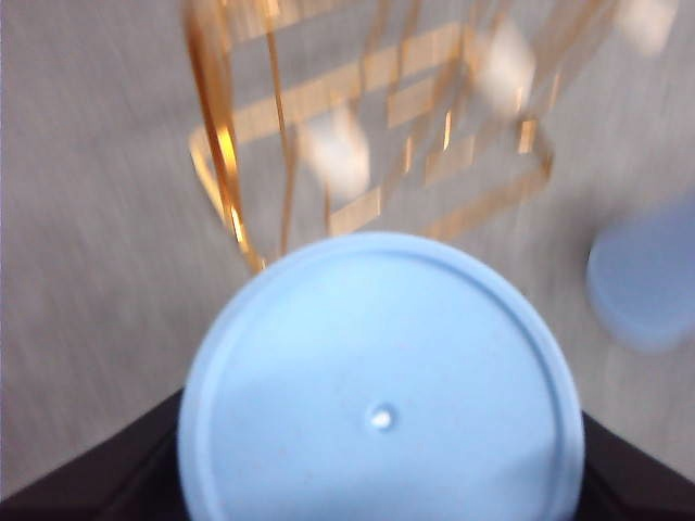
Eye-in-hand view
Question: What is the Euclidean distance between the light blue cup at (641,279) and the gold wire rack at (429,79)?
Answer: 20.9 centimetres

